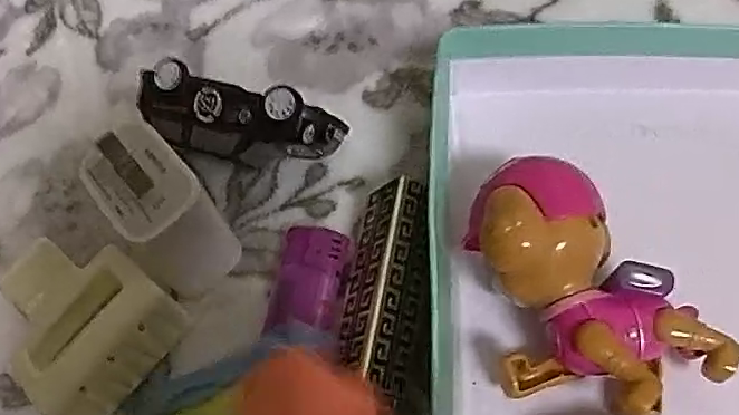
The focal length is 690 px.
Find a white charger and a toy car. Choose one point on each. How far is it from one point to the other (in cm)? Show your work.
White charger: at (156, 212), depth: about 18.8 cm
Toy car: at (240, 112), depth: about 21.3 cm
Offset across the image: about 4.0 cm
Depth offset = 21.3 - 18.8 = 2.5 cm
Straight-line distance = sqrt(offset across the image^2 + depth offset^2) = sqrt(4.0^2 + 2.5^2) = 4.7 cm
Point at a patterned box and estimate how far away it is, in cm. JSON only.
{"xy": [391, 285], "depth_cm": 19.4}
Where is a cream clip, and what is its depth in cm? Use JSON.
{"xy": [95, 329], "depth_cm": 18.8}
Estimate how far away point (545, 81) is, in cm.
22.1
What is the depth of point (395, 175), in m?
0.23
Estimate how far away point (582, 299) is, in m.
0.17
